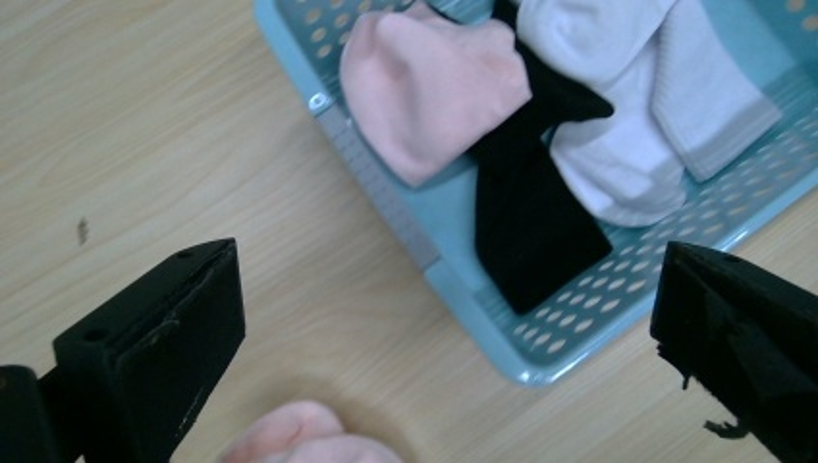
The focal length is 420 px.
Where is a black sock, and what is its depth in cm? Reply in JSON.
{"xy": [525, 222], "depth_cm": 24.6}
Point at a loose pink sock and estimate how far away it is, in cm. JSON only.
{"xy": [309, 433], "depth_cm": 22.7}
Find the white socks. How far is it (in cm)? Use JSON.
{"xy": [626, 107], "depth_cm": 25.8}
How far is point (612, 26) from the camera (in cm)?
23.9
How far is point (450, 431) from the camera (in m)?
0.245
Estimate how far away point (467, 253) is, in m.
0.253
